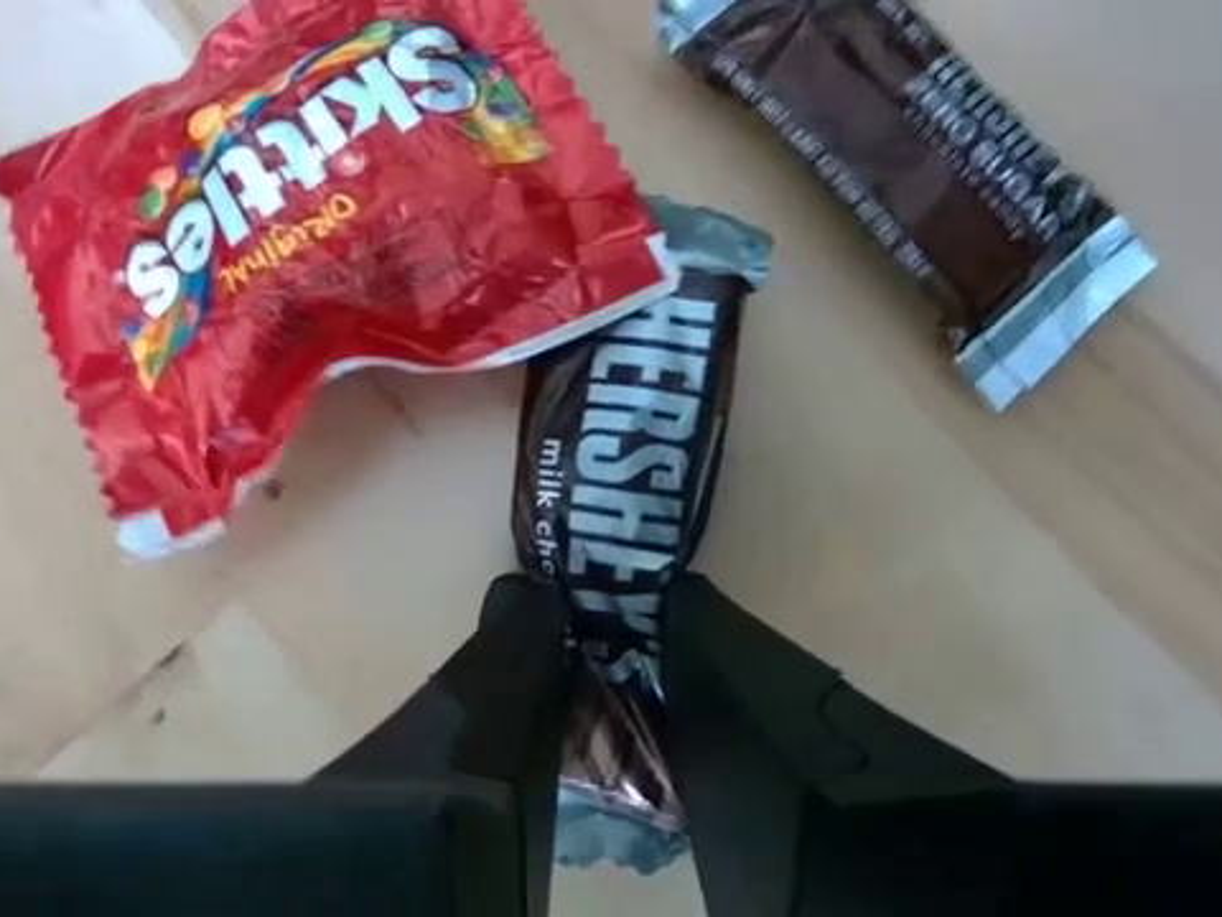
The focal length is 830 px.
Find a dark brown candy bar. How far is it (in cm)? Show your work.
Location: (994, 225)
Opposite edges: (841, 200), (977, 77)
Size in pixels = √((977 − 841)² + (200 − 77)²) = 183 px
Physical size ≈ 2.6 cm
Distance from the camera = focal length × physical size ÷ size in pixels = 830 × 2.6 ÷ 183 = 11.8 cm
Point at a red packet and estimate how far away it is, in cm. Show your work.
Location: (350, 205)
Opposite edges: (59, 361), (571, 87)
Size in pixels = √((571 − 59)² + (361 − 87)²) = 581 px
Physical size ≈ 7.6 cm
Distance from the camera = focal length × physical size ÷ size in pixels = 830 × 7.6 ÷ 581 = 10.9 cm
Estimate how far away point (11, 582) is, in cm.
11.7
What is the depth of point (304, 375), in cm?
10.3
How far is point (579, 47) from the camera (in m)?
0.124
